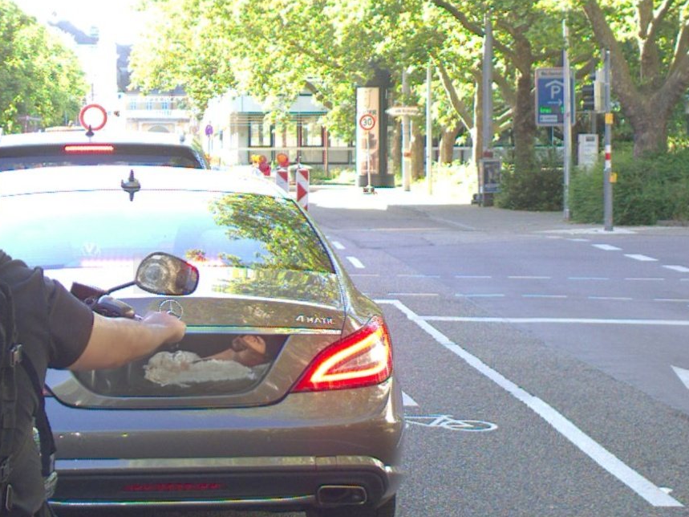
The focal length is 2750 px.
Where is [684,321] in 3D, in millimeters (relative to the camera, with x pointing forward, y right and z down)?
(25230, 3083, 566)

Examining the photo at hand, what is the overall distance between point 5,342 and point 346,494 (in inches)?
175

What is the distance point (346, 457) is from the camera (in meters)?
9.18

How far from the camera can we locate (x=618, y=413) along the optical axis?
16219 millimetres

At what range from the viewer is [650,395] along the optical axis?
17.4m

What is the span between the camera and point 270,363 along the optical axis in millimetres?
9088

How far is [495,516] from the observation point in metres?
11.5

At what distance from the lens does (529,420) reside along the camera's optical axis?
15.6 m

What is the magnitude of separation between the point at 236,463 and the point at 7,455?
419 centimetres

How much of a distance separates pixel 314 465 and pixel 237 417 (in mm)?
300

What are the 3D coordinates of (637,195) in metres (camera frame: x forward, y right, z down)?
(55.70, 5.88, -1.27)

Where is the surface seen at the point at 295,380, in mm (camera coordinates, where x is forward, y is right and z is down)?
(9227, -165, 404)

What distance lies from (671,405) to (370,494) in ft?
25.4

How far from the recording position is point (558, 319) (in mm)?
25022

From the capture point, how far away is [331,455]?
30.2 ft

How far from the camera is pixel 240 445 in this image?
910 cm
